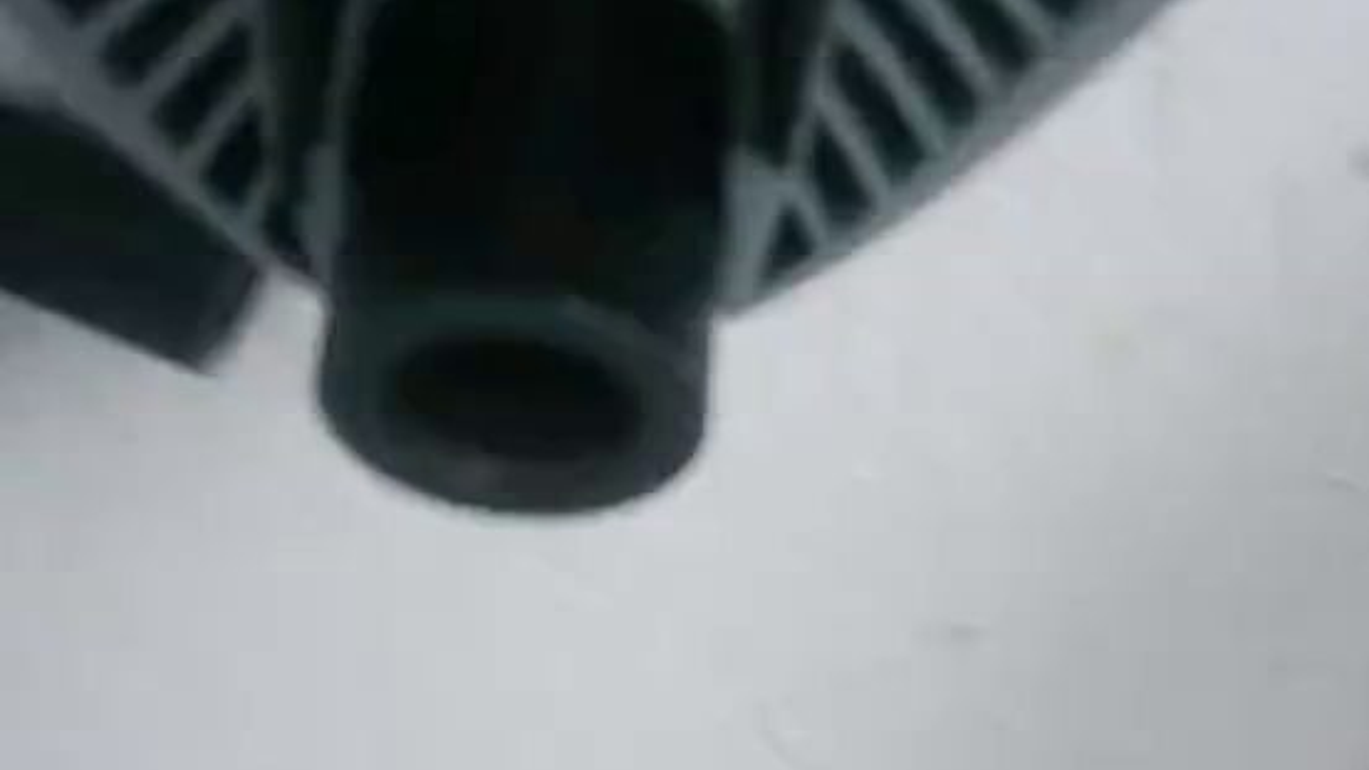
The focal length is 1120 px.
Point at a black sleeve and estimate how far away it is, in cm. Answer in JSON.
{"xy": [526, 246], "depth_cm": 10.1}
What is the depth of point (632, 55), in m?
0.111
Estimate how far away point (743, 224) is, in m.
0.118
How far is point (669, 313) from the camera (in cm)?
10.4
